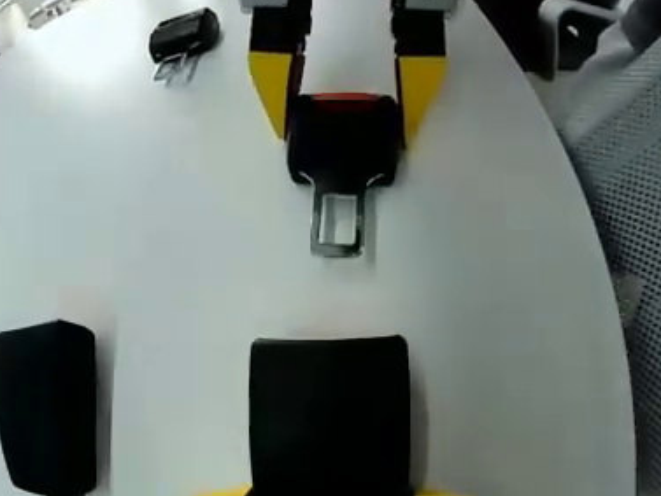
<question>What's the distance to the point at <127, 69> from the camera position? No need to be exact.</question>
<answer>about 25 cm</answer>
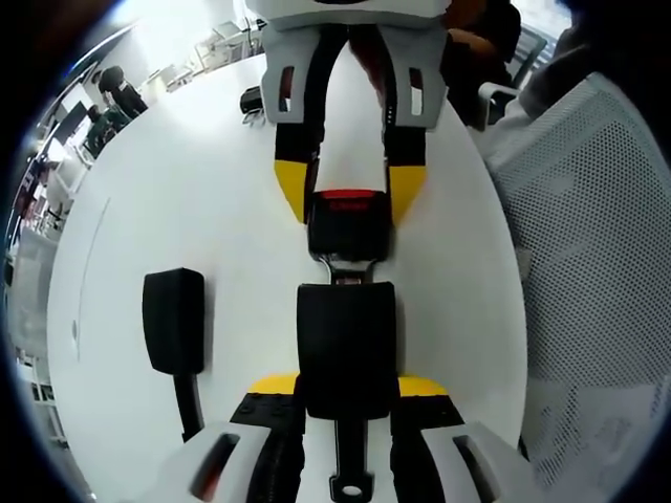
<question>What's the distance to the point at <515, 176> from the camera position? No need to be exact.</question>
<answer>about 15 cm</answer>
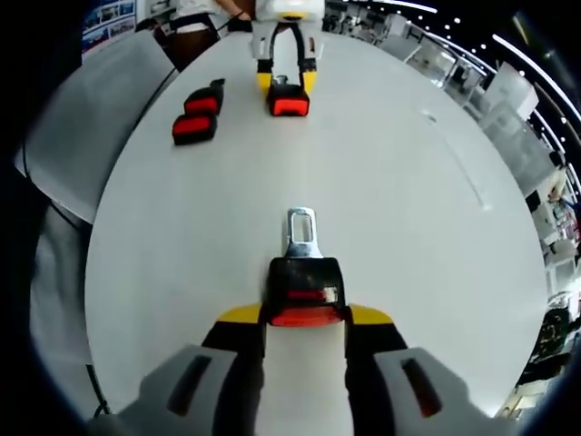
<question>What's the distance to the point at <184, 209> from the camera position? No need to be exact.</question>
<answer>about 15 cm</answer>
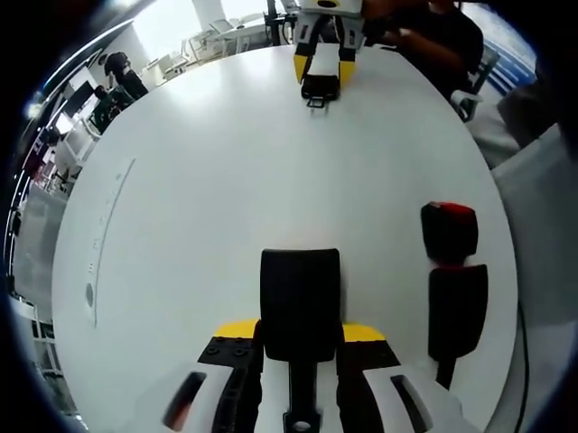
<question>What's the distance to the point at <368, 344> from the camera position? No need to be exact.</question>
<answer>about 7 cm</answer>
